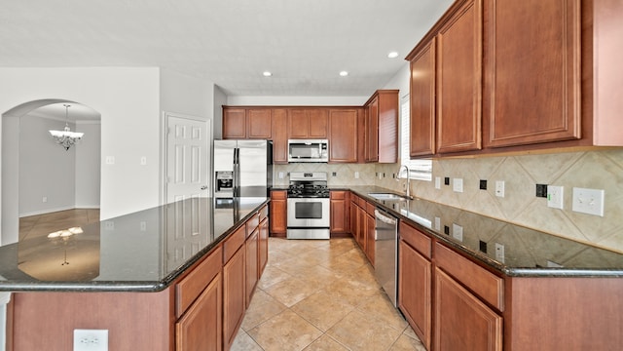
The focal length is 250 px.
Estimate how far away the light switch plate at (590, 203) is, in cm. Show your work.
Edge pixels: (572, 201), (604, 201)
True span ≈ 15.4 cm
Span in pixels = 604 - 572 = 32 px
Distance from the camera = focal length · true span / span in pixels = 250 · 15.4 / 32 = 120.3 cm
